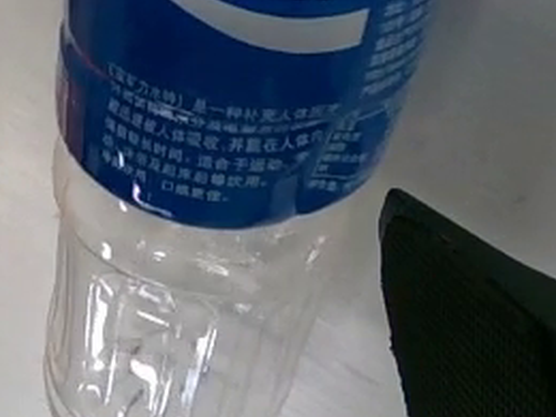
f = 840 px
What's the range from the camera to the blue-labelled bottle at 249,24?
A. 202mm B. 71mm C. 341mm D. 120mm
D
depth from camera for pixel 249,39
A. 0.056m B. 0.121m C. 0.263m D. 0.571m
B
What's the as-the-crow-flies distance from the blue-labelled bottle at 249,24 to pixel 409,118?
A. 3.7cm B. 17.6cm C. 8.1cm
C
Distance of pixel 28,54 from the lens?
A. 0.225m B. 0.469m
A
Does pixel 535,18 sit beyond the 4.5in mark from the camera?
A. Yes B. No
A
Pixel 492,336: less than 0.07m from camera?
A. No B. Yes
A
